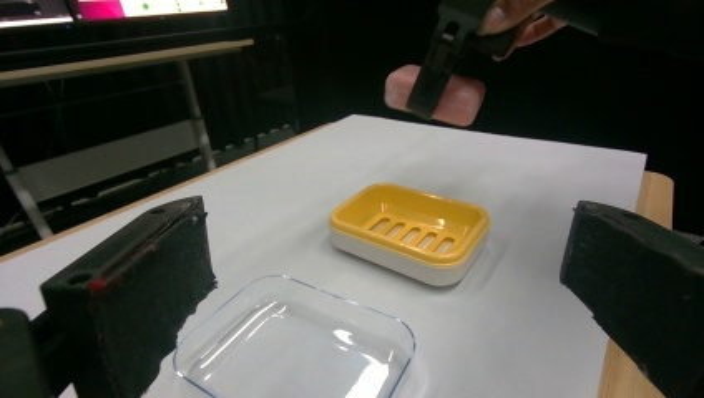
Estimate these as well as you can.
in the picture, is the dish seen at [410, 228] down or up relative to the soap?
down
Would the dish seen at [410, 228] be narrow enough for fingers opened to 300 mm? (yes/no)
yes
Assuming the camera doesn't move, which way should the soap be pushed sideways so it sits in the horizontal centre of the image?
left
